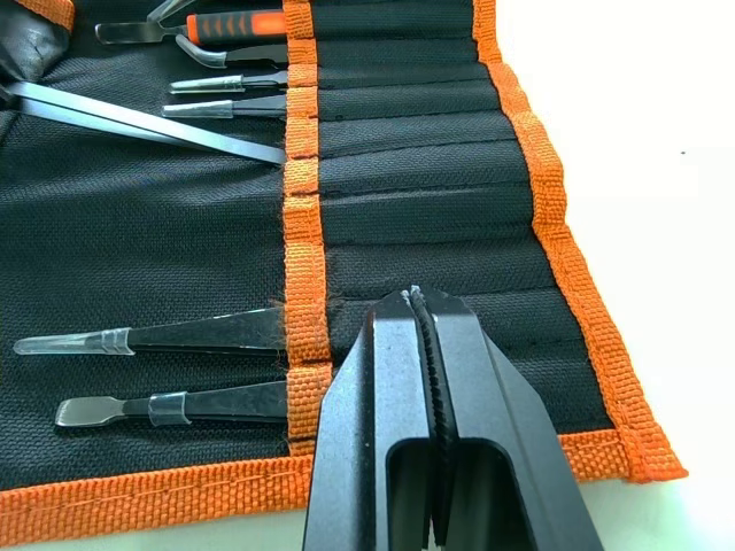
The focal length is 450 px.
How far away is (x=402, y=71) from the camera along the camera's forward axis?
0.160 meters

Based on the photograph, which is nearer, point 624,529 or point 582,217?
point 624,529

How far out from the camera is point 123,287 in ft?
0.376

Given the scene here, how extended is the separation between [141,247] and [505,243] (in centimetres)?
9.8

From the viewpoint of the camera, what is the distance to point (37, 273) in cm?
11.6

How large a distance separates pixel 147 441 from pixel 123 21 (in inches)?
6.13

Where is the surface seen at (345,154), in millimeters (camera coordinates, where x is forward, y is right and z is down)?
(134, -6, -35)

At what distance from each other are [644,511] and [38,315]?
14.4 centimetres

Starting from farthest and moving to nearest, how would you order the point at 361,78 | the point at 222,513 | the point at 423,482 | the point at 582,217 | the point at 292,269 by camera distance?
the point at 361,78, the point at 582,217, the point at 292,269, the point at 222,513, the point at 423,482

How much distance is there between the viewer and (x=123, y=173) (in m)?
0.131

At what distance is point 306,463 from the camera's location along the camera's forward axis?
0.091m

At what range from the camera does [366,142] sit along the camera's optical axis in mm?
137

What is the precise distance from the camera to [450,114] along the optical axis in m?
0.147

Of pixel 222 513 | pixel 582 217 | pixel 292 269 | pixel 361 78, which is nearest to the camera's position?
pixel 222 513

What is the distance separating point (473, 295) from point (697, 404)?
0.057 meters

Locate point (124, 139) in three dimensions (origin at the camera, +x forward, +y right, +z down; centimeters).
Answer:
(13.4, -7.3, -4.0)

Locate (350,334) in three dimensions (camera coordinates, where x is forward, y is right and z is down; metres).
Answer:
(0.103, -0.004, 0.014)

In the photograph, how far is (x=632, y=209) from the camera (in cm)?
13.2

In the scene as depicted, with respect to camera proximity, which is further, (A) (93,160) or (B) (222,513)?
(A) (93,160)

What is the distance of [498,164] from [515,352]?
0.177ft

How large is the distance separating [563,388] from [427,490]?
0.172 feet

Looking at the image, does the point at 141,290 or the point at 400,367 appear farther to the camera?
the point at 141,290

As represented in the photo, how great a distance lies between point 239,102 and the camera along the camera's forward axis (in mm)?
144
